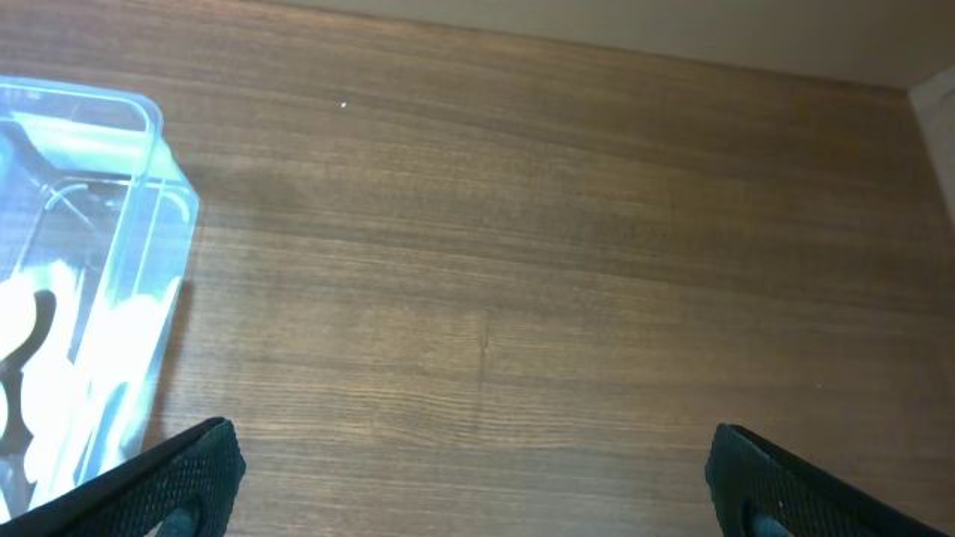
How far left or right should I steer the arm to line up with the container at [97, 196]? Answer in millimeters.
286 millimeters to the left.

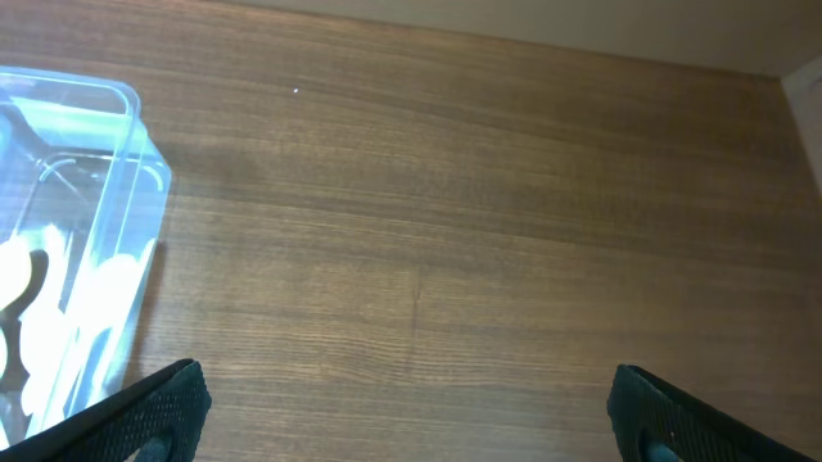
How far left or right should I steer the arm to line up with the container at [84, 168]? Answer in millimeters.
287 millimeters to the left.

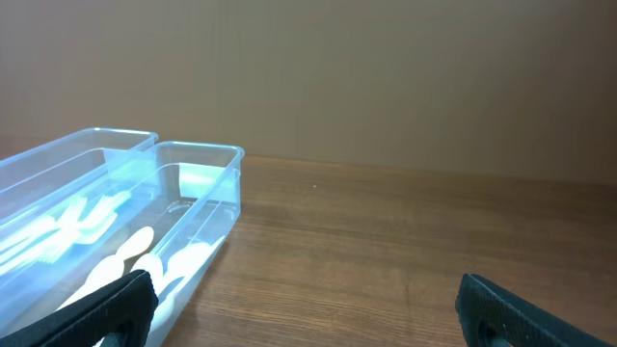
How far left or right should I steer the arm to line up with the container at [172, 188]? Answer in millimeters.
206 millimeters to the left.

